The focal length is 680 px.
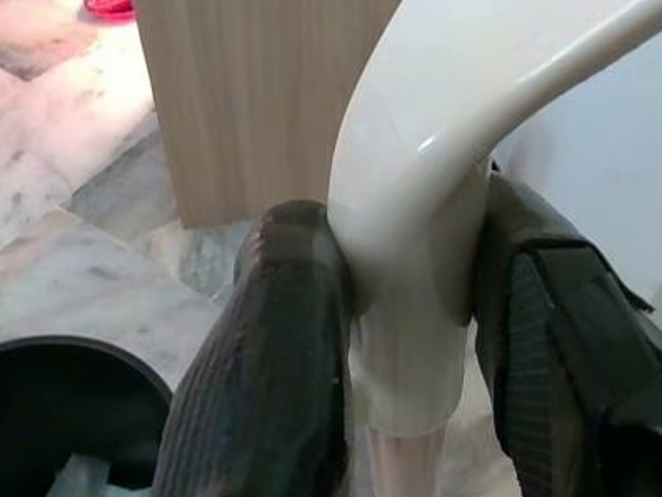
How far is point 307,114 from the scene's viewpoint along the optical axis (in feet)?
2.97

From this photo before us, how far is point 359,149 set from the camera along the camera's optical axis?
0.08 metres

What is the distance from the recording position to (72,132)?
118.3 centimetres

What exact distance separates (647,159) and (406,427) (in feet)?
1.73

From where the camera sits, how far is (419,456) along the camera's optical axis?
0.13 metres

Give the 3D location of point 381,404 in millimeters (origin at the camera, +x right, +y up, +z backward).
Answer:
(8, -26, -111)

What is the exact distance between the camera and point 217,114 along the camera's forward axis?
88.3 cm

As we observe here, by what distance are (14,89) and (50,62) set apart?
0.314 ft

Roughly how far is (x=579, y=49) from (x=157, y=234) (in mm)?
1013

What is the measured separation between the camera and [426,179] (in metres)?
0.07

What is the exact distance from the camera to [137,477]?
72.9 cm

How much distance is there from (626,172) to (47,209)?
852 millimetres

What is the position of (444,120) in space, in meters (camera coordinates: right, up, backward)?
(0.011, 0.013, -0.068)

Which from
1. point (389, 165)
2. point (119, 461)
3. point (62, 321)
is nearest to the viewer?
point (389, 165)

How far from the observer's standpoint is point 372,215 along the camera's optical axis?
0.08 meters

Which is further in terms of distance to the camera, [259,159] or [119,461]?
[259,159]

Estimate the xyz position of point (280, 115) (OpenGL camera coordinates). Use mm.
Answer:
(-66, 178, -901)

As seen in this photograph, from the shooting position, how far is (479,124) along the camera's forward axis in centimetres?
6.6

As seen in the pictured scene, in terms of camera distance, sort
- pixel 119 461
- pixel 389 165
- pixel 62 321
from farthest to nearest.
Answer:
pixel 62 321 → pixel 119 461 → pixel 389 165

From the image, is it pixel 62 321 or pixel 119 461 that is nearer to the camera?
pixel 119 461

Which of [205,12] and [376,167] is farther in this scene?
[205,12]

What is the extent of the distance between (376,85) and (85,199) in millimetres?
1077

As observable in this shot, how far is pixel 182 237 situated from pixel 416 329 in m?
0.96
